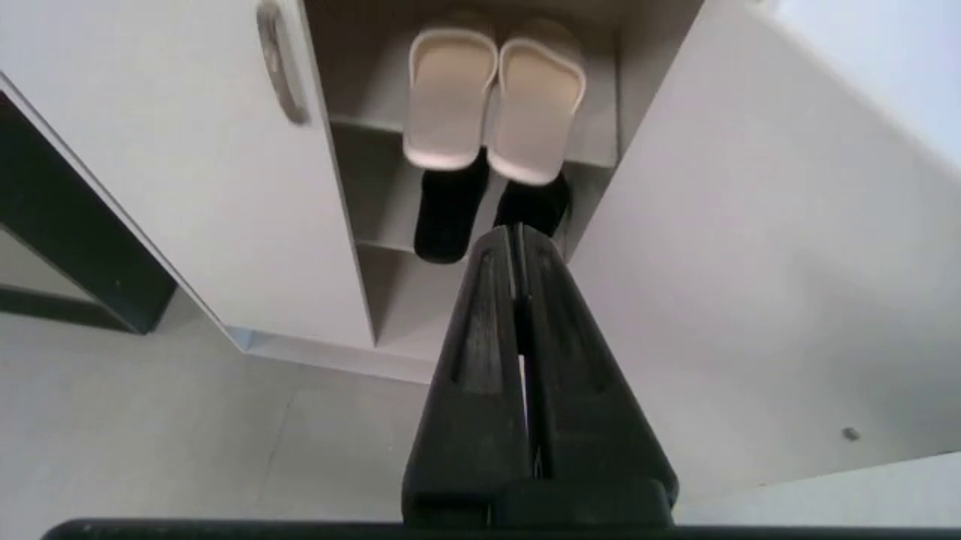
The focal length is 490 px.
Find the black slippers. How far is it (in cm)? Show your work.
Location: (448, 221)
Opposite edges: (421, 201), (476, 208)
Size in pixels = √((476 - 421)² + (208 - 201)²) = 55 px
Actual size ≈ 8.6 cm
Depth = focal length × actual size / size in pixels = 490 × 8.6 / 55 = 76.6 cm
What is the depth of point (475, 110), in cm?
54.1
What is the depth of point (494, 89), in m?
0.56
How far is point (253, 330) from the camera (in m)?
0.98
